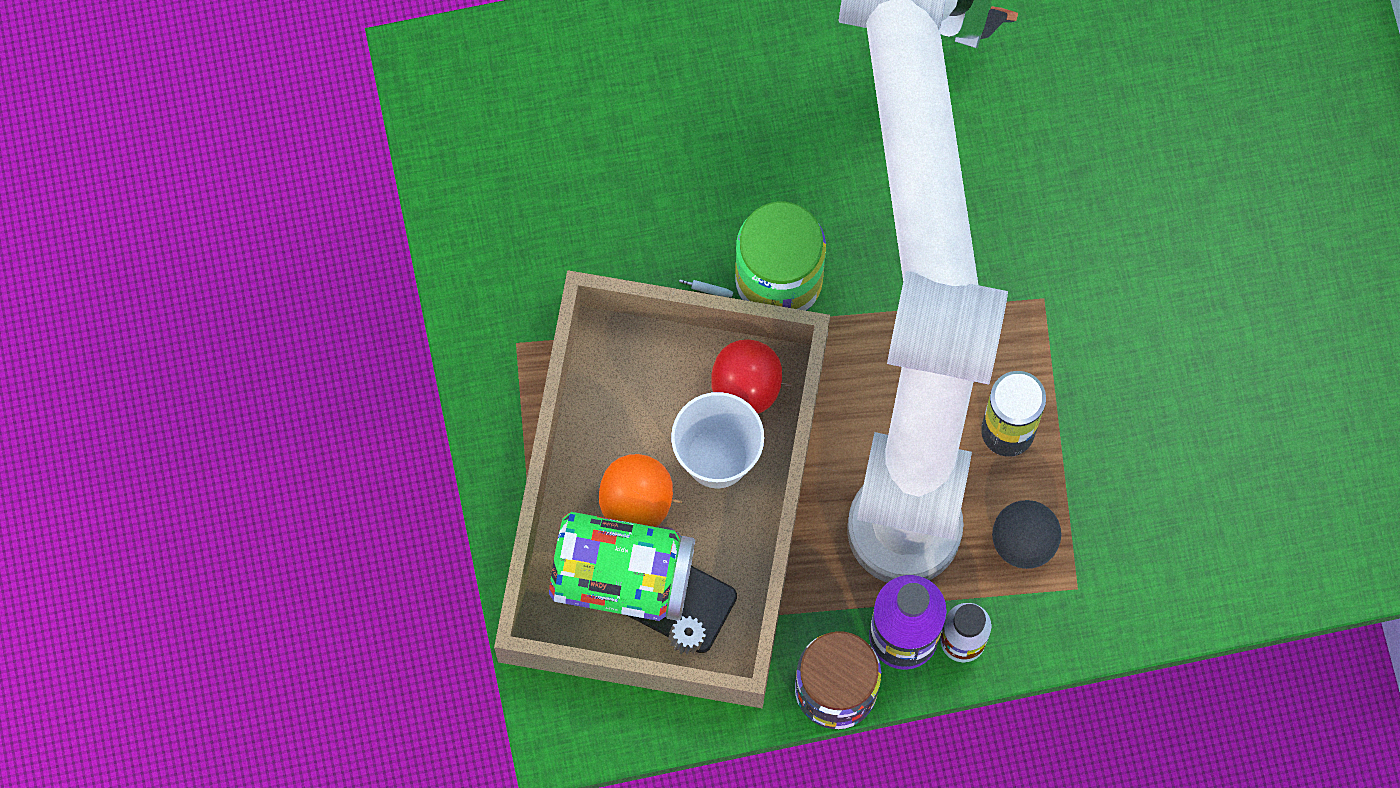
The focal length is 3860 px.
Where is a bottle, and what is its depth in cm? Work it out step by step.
Pixel: (907, 622)
Edge pixels: (873, 613), (941, 630)
Size in pixels = sqrt((941 - 873)^2 + (630 - 613)^2) = 70 px
Physical size: about 6.6 cm
Distance from the camera = focal length * physical size / size in pixels = 3860 * 6.6 / 70 = 363.9 cm
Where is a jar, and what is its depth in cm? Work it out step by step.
Pixel: (621, 567)
Edge pixels: (555, 555), (688, 579)
Size in pixels = sqrt((688 - 555)^2 + (579 - 555)^2) = 135 px
Physical size: about 12.7 cm
Distance from the camera = focal length * physical size / size in pixels = 3860 * 12.7 / 135 = 363.1 cm
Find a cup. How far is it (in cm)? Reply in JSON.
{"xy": [717, 438], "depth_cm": 379.7}
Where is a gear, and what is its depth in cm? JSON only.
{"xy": [687, 635], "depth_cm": 373.7}
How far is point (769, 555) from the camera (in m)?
3.771
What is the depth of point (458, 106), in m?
3.894
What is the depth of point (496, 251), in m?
3.854
